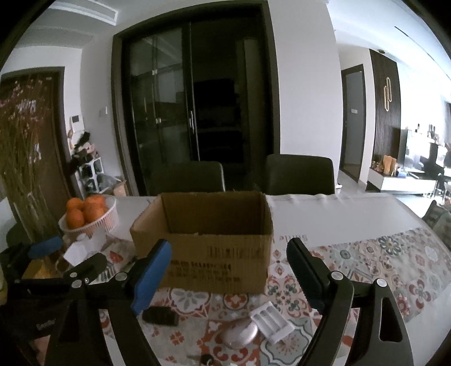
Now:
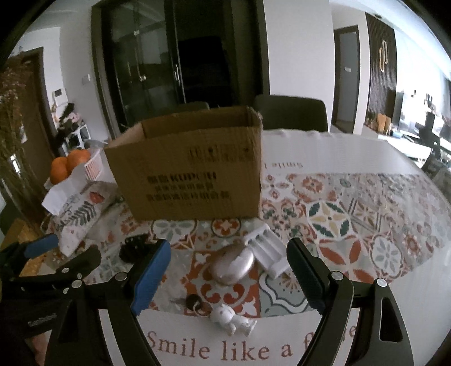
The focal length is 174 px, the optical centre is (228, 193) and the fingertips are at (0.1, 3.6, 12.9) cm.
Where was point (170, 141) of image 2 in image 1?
[194, 239]
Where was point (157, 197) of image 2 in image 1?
[177, 274]
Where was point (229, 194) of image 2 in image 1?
[240, 279]
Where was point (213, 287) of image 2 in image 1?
[223, 349]
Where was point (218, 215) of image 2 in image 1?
[229, 291]
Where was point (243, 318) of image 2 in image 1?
out of view
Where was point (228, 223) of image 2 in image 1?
[237, 297]
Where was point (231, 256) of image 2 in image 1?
[239, 328]
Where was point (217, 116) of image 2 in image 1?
[233, 200]
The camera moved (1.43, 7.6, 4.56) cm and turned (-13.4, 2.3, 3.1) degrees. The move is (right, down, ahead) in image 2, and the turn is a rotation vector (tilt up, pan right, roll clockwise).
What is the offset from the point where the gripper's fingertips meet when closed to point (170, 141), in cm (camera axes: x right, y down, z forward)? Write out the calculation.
Match in image 1: (194, 239)
Lens distortion: too large to triangulate
Depth by eye ≈ 19.7 cm
Right of the camera ≈ -7.0 cm
Down from the camera ≈ -6.4 cm
Offset = (right, down, depth) − fingertips = (-7.0, -6.4, 19.7) − (0.1, 3.6, 12.9) = (-7.1, -10.0, 6.8) cm
Between the fingers? no
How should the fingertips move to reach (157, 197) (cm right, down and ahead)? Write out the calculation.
Match in image 1: (177, 274)
Lens distortion: too large to triangulate
Depth by eye ≈ 25.7 cm
Right of the camera ≈ -11.1 cm
Down from the camera ≈ 0.6 cm
Offset = (right, down, depth) − fingertips = (-11.1, 0.6, 25.7) − (0.1, 3.6, 12.9) = (-11.2, -3.0, 12.8) cm
Between the fingers? no
